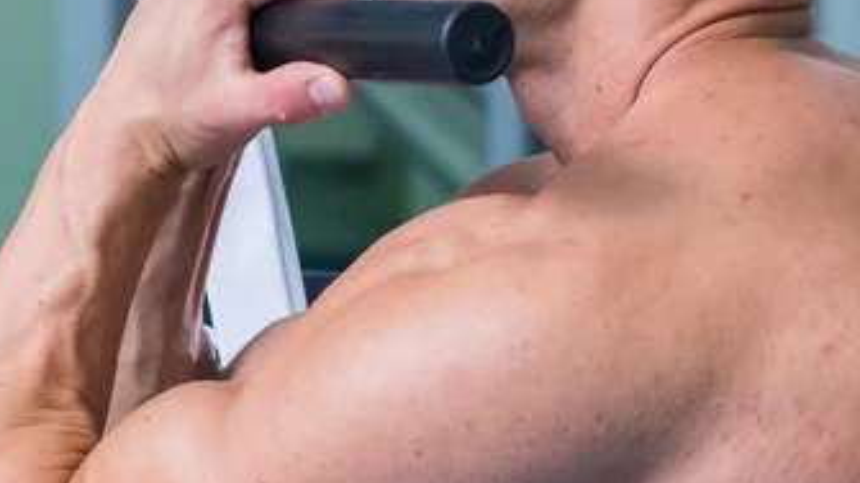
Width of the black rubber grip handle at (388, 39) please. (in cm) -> about 3.8 cm
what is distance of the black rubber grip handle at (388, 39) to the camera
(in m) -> about 1.528 m
